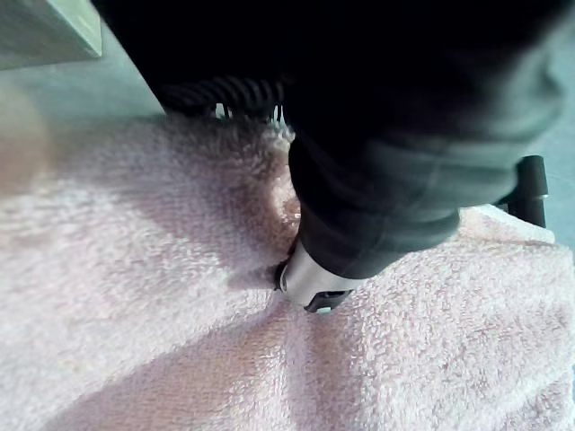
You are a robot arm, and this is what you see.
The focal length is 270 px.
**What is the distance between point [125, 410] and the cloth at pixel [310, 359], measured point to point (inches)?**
Straight-line distance, point [125, 410] to the cloth at pixel [310, 359]: 2.9 inches.

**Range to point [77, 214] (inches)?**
From the lens, point [77, 214] is about 4.0 inches away.

